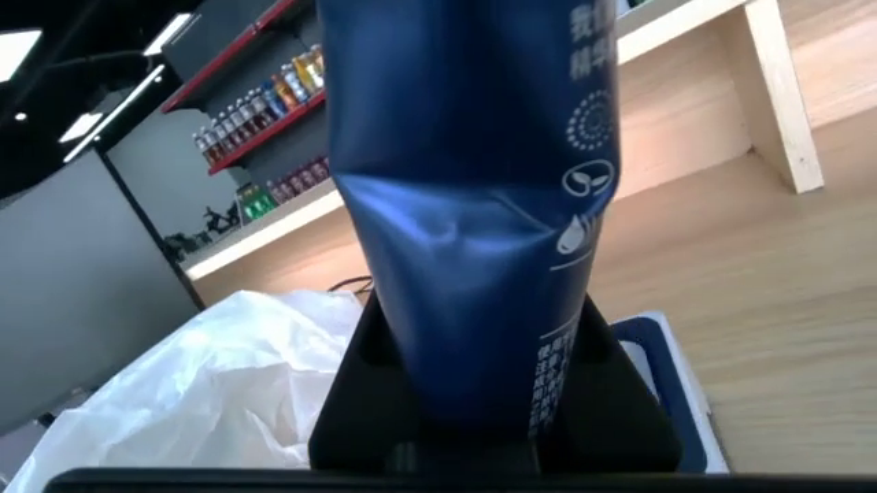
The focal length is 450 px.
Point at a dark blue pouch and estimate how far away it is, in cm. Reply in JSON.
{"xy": [470, 81], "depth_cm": 4.4}
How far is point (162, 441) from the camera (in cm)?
34.1
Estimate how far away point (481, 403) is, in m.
0.064
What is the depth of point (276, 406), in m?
0.379
